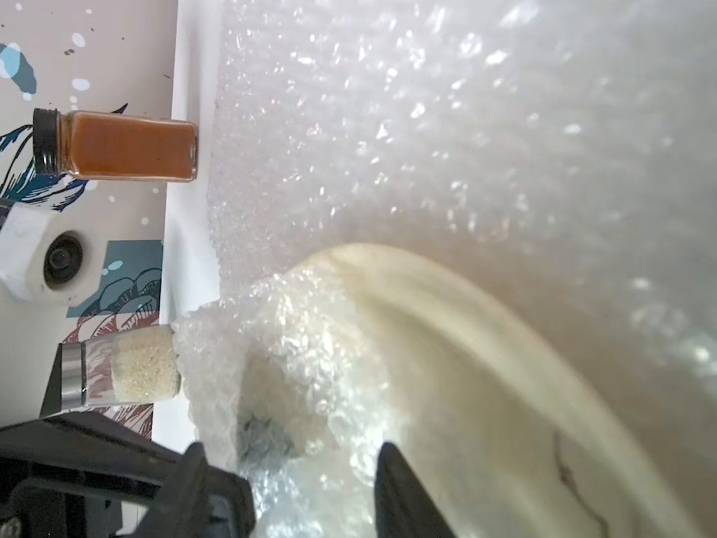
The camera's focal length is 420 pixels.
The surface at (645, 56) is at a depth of 6.5 centimetres.
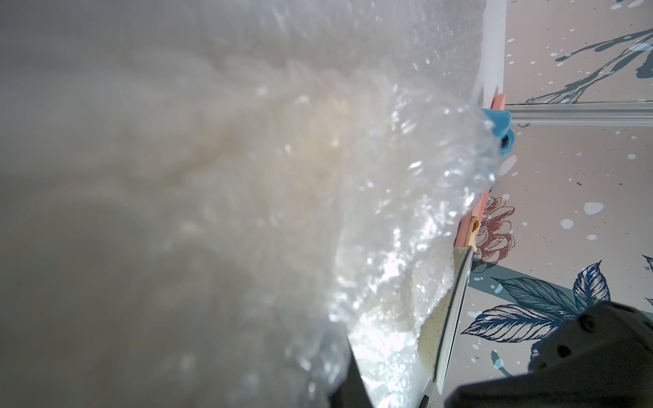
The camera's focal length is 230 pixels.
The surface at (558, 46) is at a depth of 46.7 centimetres.
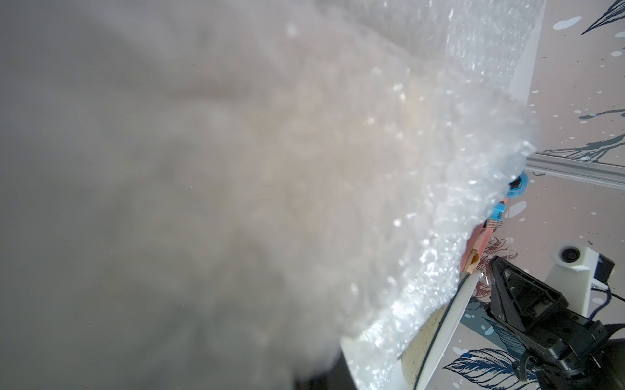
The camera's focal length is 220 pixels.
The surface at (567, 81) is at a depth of 42.7 centimetres.
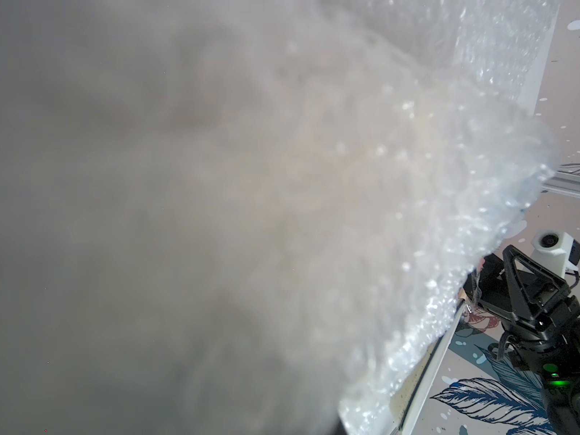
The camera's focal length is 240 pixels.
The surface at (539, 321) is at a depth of 27.7 centimetres.
